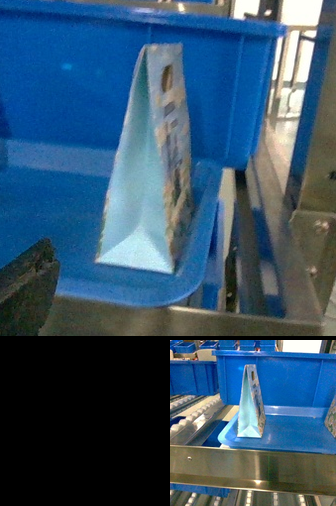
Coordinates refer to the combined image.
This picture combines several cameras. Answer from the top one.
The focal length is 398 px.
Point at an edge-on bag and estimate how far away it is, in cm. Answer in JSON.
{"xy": [154, 166], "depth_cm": 27.1}
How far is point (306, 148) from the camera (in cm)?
31.0
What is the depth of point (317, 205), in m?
0.327
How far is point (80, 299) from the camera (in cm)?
22.0
